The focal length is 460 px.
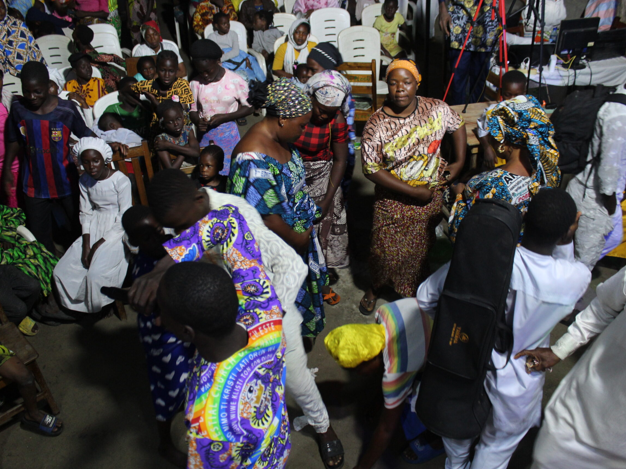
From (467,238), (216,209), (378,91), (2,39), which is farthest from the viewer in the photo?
(378,91)

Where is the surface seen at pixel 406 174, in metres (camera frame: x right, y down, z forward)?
(0.61, -0.39, 2.95)

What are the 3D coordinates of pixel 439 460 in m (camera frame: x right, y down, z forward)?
(0.68, 1.21, 2.44)

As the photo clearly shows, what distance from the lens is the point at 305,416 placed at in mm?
2490

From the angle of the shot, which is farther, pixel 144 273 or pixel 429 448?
pixel 429 448

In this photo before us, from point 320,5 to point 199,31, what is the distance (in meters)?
2.22

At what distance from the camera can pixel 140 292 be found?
147 centimetres

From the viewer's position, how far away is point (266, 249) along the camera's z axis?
197 cm

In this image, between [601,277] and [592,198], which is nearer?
[592,198]

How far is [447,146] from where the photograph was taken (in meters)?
4.19

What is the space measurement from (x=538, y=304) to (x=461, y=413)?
1.69 feet

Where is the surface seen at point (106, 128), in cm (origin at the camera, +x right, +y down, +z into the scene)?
(-208, -107, 460)

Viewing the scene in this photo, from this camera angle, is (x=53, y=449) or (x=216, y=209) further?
(x=53, y=449)

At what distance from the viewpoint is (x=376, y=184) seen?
313 cm

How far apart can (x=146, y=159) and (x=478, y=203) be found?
9.39 ft

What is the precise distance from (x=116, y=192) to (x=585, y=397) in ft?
10.6

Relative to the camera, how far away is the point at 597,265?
386 centimetres

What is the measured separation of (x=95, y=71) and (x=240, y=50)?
7.81 feet

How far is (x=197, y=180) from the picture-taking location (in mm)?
3581

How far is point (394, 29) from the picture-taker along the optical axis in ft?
24.6

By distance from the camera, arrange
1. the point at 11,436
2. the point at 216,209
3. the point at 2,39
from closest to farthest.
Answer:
1. the point at 216,209
2. the point at 11,436
3. the point at 2,39

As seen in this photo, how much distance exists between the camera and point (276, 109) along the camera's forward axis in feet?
7.70

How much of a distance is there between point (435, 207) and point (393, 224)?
31 centimetres
